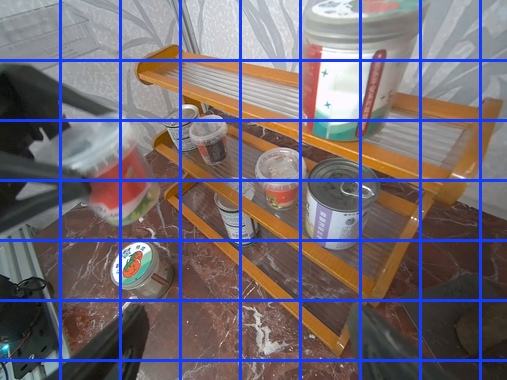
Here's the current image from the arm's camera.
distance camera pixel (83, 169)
Somewhere near 5.4 inches.
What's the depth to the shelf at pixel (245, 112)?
Roughly 10.0 inches from the viewpoint.
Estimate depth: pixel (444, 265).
Looks like 15.5 inches.
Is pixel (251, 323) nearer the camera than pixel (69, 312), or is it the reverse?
That would be pixel (251, 323).
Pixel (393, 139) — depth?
Roughly 7.7 inches from the viewpoint.
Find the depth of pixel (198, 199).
I'd estimate 22.8 inches.
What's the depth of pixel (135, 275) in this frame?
Maybe 14.7 inches.
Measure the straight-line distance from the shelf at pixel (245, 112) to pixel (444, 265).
About 17.1 inches, straight-line.
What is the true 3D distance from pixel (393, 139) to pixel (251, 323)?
Roughly 13.7 inches.
